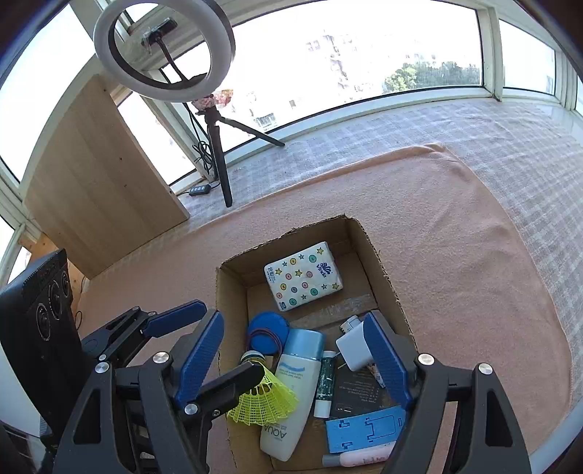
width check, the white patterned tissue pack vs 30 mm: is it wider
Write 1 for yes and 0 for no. 1
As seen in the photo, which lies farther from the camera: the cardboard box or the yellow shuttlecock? the cardboard box
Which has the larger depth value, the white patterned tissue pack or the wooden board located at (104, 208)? the wooden board
